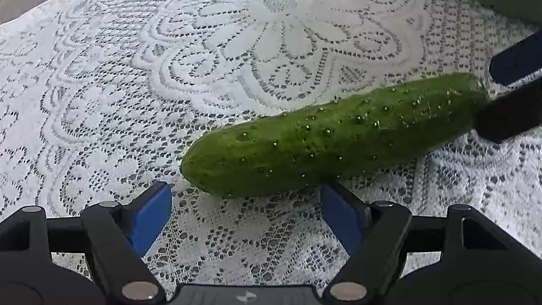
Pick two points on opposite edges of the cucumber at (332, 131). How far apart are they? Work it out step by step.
Physical size: about 3.5 cm
Edge pixels: (326, 103), (345, 180)
Size in the image = sqrt((345 - 326)^2 + (180 - 103)^2) = 79 px
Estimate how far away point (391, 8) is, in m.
0.27
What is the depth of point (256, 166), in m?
0.14
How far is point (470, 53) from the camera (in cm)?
21.6
